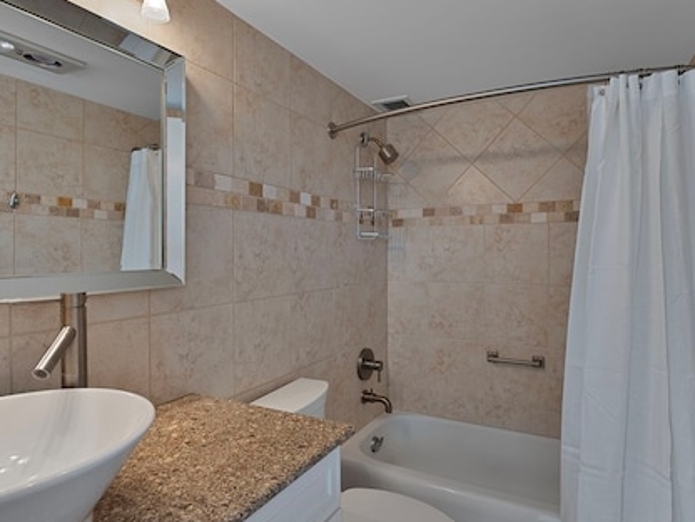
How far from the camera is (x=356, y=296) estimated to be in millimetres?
2362

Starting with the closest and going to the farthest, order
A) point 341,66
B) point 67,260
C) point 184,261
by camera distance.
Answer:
point 67,260, point 184,261, point 341,66

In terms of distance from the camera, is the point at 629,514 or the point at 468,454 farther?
the point at 468,454

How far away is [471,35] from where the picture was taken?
1.68 m

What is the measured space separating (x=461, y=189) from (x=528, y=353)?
0.99 meters

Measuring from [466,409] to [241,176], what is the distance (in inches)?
73.5

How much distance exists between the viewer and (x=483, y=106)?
2438 millimetres

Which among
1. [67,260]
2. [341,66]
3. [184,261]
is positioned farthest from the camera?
[341,66]

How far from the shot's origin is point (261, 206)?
1.68 m

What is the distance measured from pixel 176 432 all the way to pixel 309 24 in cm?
145

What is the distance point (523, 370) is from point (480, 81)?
1565mm

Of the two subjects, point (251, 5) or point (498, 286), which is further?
point (498, 286)

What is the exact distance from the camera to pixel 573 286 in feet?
5.04

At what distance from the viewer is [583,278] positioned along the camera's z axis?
151 cm

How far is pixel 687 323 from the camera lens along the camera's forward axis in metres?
1.34

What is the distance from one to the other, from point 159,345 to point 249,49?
1.11 metres

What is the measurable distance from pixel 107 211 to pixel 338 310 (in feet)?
4.11

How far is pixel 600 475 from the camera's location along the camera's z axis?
1.40 metres

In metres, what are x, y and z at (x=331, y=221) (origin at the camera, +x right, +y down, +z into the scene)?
(-0.08, -0.20, 2.14)

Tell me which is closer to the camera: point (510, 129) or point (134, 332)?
point (134, 332)

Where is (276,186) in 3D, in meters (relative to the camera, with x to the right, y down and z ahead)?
(-0.29, -0.31, 1.76)

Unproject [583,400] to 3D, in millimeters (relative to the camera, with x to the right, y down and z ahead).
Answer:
(803, 470, 1453)

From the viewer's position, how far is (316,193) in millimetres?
2022
